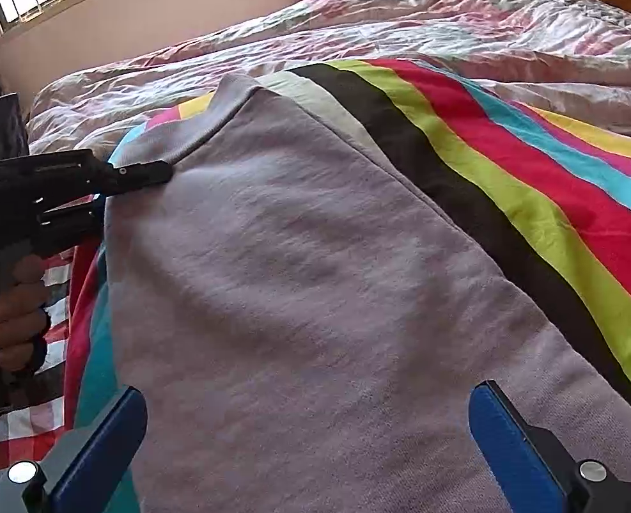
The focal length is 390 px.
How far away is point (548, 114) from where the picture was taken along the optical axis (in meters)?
0.387

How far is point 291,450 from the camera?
140 mm

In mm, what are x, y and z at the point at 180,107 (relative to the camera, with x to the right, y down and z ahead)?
(-151, -170, 404)

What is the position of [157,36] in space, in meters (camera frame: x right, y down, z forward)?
(-0.759, -1.086, 1.592)

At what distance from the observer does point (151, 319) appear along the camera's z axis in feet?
0.649

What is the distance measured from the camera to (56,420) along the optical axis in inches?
14.82

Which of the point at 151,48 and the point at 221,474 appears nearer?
the point at 221,474

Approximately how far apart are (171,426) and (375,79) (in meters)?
0.339

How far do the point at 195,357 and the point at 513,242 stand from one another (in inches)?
7.26

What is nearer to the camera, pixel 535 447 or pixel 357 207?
pixel 535 447

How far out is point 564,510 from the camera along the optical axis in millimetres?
54

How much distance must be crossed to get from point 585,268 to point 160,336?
24.1cm

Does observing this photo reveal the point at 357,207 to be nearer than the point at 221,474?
No

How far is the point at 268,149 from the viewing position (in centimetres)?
25.4

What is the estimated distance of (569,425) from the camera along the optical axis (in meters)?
0.124

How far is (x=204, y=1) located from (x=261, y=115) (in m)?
1.830

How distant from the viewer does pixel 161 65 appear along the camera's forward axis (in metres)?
1.067

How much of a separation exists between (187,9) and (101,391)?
6.445ft

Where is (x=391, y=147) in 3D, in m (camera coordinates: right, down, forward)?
(0.054, -0.078, 0.270)

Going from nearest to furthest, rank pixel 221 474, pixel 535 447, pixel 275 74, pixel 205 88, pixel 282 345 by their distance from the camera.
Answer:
pixel 535 447 < pixel 221 474 < pixel 282 345 < pixel 275 74 < pixel 205 88

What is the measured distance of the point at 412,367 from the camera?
15.2cm

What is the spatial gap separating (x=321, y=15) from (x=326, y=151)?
1.161 m

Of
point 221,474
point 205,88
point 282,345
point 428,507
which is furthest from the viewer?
point 205,88
